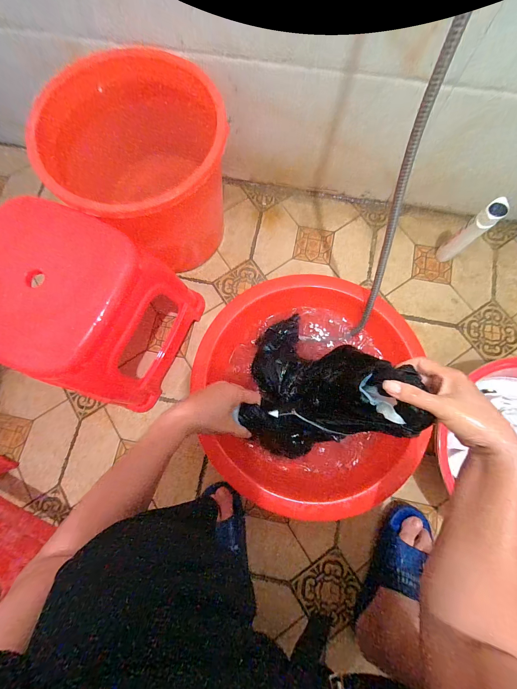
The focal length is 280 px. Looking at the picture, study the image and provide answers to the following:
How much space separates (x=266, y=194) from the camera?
749mm

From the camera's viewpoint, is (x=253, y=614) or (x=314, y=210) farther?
(x=314, y=210)

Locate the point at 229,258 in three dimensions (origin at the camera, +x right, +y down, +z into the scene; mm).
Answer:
(-74, -218, 714)

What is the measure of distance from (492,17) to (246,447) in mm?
774

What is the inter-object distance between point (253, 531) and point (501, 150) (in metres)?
0.910

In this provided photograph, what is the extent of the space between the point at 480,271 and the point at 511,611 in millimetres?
673

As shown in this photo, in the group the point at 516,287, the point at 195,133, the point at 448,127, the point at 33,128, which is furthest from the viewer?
the point at 516,287

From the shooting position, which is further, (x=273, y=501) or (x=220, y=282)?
(x=220, y=282)

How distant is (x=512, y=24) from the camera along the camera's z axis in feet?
1.315

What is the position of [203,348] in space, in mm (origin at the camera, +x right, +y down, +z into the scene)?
(-105, 8, 538)

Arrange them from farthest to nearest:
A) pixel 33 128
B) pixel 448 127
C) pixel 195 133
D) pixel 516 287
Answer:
1. pixel 516 287
2. pixel 195 133
3. pixel 448 127
4. pixel 33 128

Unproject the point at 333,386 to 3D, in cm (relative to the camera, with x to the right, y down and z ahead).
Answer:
(13.5, 7.5, 50.7)

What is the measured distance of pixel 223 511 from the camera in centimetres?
55.5

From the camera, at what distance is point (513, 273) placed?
0.681 metres

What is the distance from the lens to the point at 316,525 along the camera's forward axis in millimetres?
590

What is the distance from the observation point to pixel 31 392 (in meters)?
0.645

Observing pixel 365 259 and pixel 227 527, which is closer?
pixel 227 527

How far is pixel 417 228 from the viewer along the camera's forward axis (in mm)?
711

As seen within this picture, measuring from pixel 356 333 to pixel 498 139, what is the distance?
1.483 ft

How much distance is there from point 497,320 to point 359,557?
0.612m

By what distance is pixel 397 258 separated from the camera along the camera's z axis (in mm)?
711

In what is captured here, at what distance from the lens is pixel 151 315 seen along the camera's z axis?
66.0cm

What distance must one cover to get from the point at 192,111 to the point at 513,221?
0.791m
